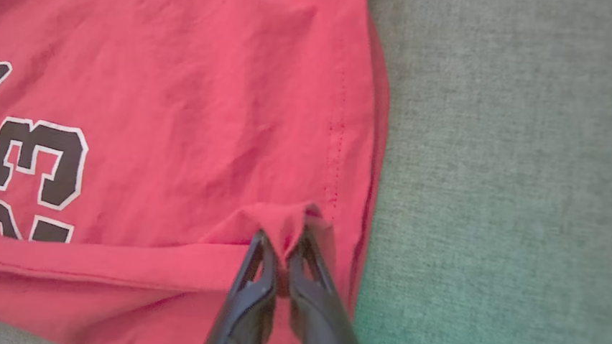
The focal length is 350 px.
What's the camera's distance to point (521, 75)? Reply in plain English.
Around 12.8 centimeters.
What's the camera's distance to point (402, 70)? Reply in plain English.
Around 13.9 centimeters.
What's the camera's distance to point (257, 105)? Reply in plain English.
Around 14.4 centimeters.
